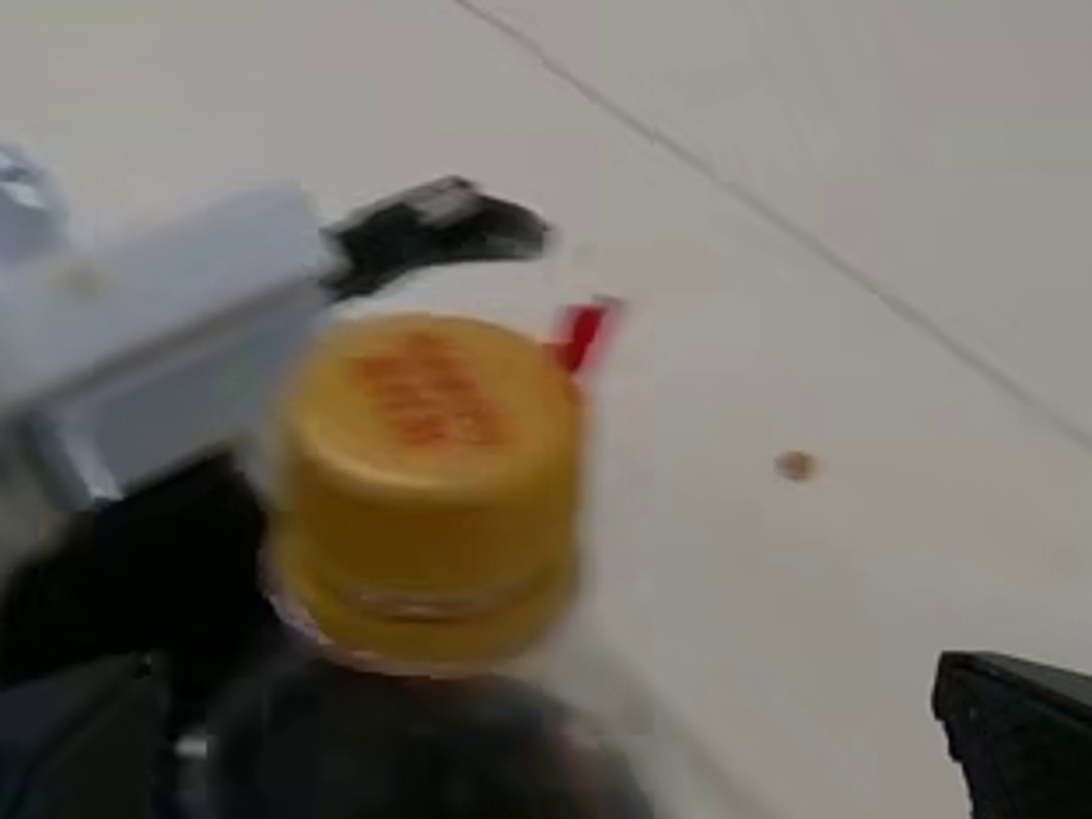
Prompt: Which object has the smaller footprint in reality, the bottle or the yellow-orange cap at pixel column 425, row 512?
(A) the bottle
(B) the yellow-orange cap
Response: (B) the yellow-orange cap

Prompt: The yellow-orange cap at pixel column 425, row 512 doesn't move. Which direction in the frame, up or down, does the bottle have to travel to reach it?
(A) down
(B) up
Response: (B) up

